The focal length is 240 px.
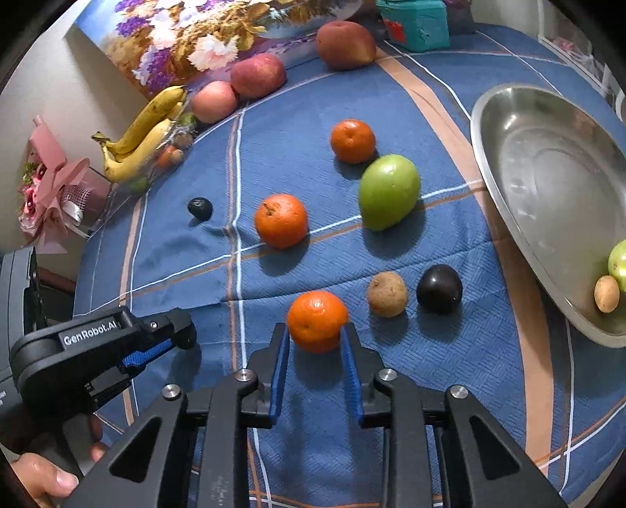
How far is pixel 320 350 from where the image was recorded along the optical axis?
128 mm

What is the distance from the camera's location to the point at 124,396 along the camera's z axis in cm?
22.3

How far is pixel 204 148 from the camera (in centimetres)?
28.3

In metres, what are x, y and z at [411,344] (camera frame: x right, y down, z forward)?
(0.060, 0.045, 0.131)

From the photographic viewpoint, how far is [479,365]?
0.109 metres

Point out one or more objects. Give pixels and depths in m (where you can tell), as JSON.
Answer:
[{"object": "green fruit", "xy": [619, 260]}, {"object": "steel pan", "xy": [540, 165]}, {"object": "brown fruit", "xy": [387, 293], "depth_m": 0.127}, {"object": "blue cloth", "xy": [450, 351], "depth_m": 0.120}, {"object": "green mango", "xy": [388, 191], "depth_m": 0.132}, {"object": "dark plum", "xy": [439, 288], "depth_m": 0.117}]

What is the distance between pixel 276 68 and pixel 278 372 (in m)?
0.347

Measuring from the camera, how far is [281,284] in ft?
0.573

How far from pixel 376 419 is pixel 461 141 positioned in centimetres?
20.2

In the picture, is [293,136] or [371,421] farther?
[293,136]

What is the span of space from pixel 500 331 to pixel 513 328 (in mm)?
10

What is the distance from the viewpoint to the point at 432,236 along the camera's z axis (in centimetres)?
14.4

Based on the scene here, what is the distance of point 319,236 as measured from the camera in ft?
0.574

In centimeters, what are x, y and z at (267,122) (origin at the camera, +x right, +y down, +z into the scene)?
(-5.2, -17.1, 24.0)

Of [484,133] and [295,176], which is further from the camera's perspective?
[295,176]

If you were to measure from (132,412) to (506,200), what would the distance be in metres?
0.457

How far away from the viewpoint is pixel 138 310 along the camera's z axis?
24.4cm
